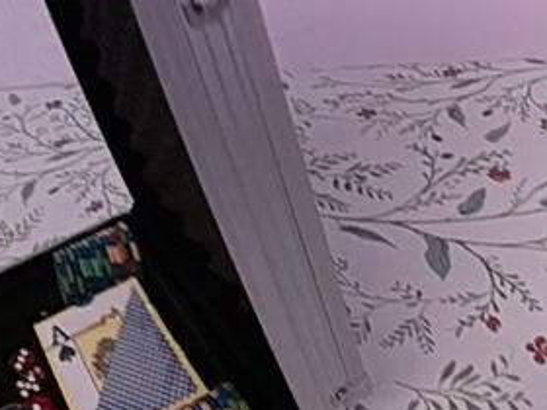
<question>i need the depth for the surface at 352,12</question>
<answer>54.9 cm</answer>
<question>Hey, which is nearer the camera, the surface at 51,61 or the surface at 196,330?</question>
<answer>The surface at 196,330</answer>
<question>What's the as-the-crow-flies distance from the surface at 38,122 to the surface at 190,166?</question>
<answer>45.4 cm</answer>
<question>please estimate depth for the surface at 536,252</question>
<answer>37.5 cm</answer>
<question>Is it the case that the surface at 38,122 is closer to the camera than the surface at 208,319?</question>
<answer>No</answer>
